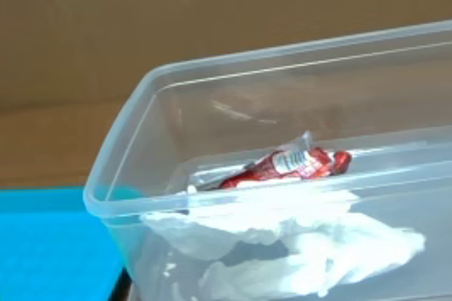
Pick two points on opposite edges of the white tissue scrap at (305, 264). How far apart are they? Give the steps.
Actual size ≈ 11.9 cm
Opposite edges: (211, 300), (406, 228)
Apparent size = √((406 - 211)² + (300 - 228)²) = 208 px
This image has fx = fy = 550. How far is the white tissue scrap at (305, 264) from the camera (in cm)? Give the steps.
Distance from the camera = focal length · actual size / apparent size = 550 · 11.9 / 208 = 31.5 cm
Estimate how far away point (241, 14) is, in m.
0.606
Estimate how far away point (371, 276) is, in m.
0.312
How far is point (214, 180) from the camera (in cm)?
45.4
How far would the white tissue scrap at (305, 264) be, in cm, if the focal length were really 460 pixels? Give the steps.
Distance from the camera = focal length · actual size / apparent size = 460 · 11.9 / 208 = 26.3 cm
